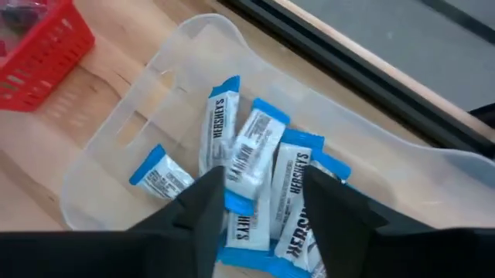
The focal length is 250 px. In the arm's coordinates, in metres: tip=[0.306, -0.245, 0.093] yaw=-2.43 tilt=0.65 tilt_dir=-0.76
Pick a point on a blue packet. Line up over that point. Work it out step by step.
Blue packet: pixel (258, 138)
Where the gripper would land: (268, 191)
Gap right in the image ≈ -0.006 m
Gap up in the image ≈ 0.037 m
Image right, in the arm's axes = (cos(yaw), sin(yaw)) = (cos(-2.43), sin(-2.43)) = (-0.757, -0.653)
Image up, in the arm's axes = (-sin(yaw), cos(yaw)) = (0.653, -0.757)
Move = gap right × image right + gap up × image up = -0.006 × (-0.757, -0.653) + 0.037 × (0.653, -0.757) = (0.029, -0.024) m
New position = tip + move = (0.306, -0.245) + (0.029, -0.024) = (0.335, -0.269) m
Length of the move = √(0.029² + (-0.024)²) = 0.038 m
Already lined up (within 0.02 m)? 0.038 ≥ 0.02, so no
